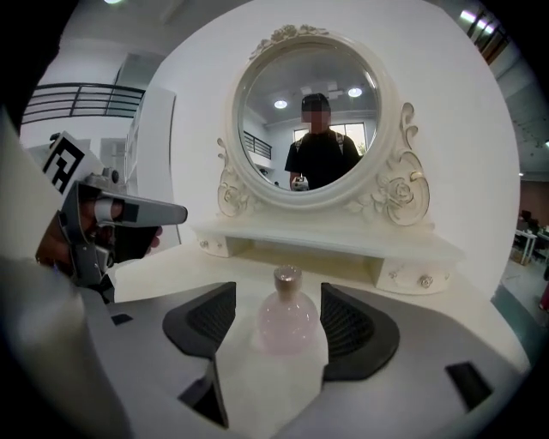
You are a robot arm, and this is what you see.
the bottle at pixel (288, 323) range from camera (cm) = 12
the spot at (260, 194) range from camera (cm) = 39
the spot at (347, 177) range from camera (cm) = 28
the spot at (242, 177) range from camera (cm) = 40
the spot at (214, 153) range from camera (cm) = 46
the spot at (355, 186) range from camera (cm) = 27
